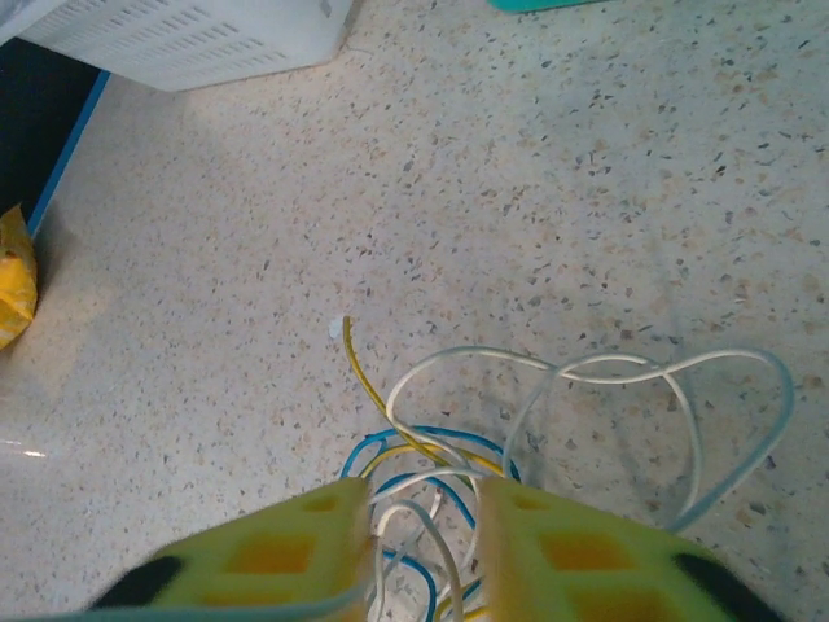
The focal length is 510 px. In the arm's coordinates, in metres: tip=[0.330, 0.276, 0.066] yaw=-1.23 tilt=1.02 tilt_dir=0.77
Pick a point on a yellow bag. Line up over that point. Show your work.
Yellow bag: pixel (18, 271)
Where the gripper would land: (538, 516)
Error right in the picture ≈ -0.383 m
Error up in the picture ≈ 0.183 m
Picture right, in the arm's axes = (cos(yaw), sin(yaw)) = (cos(-1.23), sin(-1.23)) = (0.334, -0.942)
Picture up, in the arm's axes = (-sin(yaw), cos(yaw)) = (0.942, 0.334)
Move = error right * picture right + error up * picture up = -0.383 * (0.334, -0.942) + 0.183 * (0.942, 0.334) = (0.044, 0.422) m
Goal = tip + move = (0.330, 0.276) + (0.044, 0.422) = (0.374, 0.698) m
Length of the move = sqrt(0.044^2 + 0.422^2) = 0.424 m
Already lined up (within 0.02 m)? 0.424 >= 0.02, so no
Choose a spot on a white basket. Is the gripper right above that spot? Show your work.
White basket: pixel (162, 44)
Where the gripper would land: (538, 516)
Error right in the picture ≈ -0.160 m
Error up in the picture ≈ 0.235 m
Picture right, in the arm's axes = (cos(yaw), sin(yaw)) = (cos(-1.23), sin(-1.23)) = (0.334, -0.942)
Picture up, in the arm's axes = (-sin(yaw), cos(yaw)) = (0.942, 0.334)
Move = error right * picture right + error up * picture up = -0.160 * (0.334, -0.942) + 0.235 * (0.942, 0.334) = (0.168, 0.229) m
Goal = tip + move = (0.330, 0.276) + (0.168, 0.229) = (0.498, 0.505) m
Length of the move = sqrt(0.168^2 + 0.229^2) = 0.284 m
Lined up (within 0.02 m)? 0.284 >= 0.02, so no
